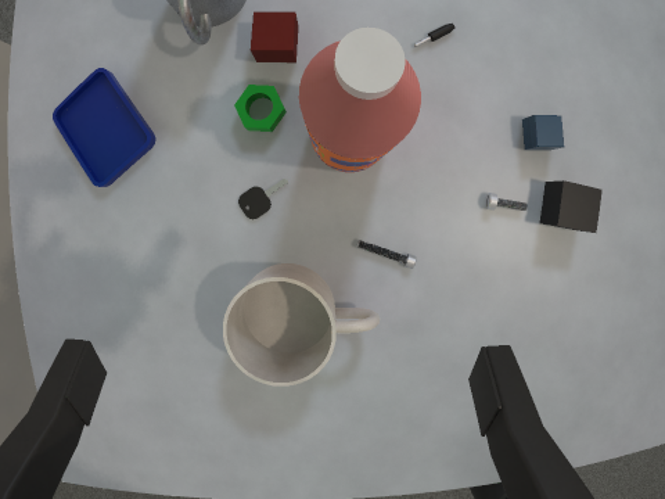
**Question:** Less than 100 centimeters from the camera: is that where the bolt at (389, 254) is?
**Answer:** yes

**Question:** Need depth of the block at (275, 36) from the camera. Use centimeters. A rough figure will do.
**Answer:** About 36 centimeters from the camera.

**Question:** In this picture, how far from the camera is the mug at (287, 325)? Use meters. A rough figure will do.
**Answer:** It's about 0.42 meters away.

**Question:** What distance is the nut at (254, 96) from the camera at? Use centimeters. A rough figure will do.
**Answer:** I'd estimate 39 centimeters.

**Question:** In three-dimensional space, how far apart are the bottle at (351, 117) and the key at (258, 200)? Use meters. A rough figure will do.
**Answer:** Looks like 0.20 meters.

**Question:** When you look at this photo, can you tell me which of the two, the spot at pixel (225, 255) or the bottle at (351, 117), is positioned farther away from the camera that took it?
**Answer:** Looks like the spot at pixel (225, 255).

